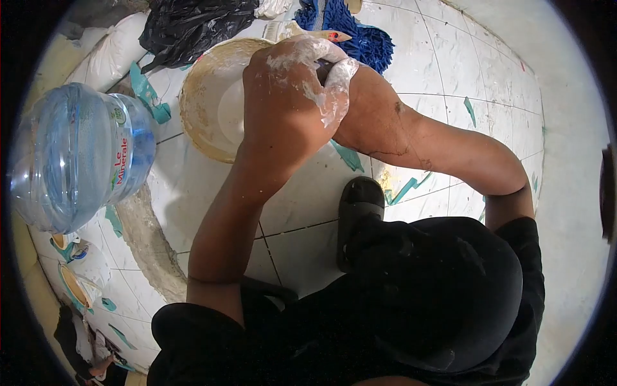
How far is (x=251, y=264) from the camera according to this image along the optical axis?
0.484 metres

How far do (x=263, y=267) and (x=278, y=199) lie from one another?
0.197m

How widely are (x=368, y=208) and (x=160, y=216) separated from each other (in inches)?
20.73

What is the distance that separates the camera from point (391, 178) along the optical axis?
1.605 ft

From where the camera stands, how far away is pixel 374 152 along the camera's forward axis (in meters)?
0.167

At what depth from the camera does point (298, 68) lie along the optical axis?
10.0cm

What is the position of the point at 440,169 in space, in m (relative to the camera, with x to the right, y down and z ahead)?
(0.122, -0.023, 0.160)

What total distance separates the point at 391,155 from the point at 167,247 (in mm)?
567

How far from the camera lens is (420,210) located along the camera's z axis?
1.754 ft

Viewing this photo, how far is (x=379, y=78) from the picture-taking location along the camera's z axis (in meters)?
0.145

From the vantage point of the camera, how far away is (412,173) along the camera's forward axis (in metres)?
0.498

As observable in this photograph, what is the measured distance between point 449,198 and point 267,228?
58.7 cm

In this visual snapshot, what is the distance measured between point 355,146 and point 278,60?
106 millimetres

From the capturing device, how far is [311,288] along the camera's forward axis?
527 mm

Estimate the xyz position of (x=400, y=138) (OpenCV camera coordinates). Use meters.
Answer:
(0.072, -0.045, 0.145)

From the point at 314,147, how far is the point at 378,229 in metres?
0.388

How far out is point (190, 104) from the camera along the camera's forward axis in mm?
223

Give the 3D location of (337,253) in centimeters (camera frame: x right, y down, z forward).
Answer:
(6.6, 15.9, 50.7)
